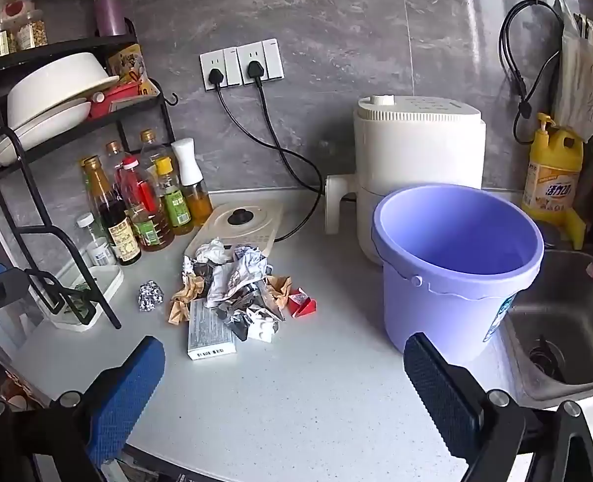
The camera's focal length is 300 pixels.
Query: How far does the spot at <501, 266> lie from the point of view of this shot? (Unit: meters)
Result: 0.320 meters.
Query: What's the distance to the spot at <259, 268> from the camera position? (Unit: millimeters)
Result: 408 millimeters.
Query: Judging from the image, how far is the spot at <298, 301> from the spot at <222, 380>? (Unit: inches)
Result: 6.4 inches.
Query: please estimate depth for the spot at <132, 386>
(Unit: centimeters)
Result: 7.5 centimeters.
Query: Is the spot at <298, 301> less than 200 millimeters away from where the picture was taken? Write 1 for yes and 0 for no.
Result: 0
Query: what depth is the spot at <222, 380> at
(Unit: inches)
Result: 13.6 inches.
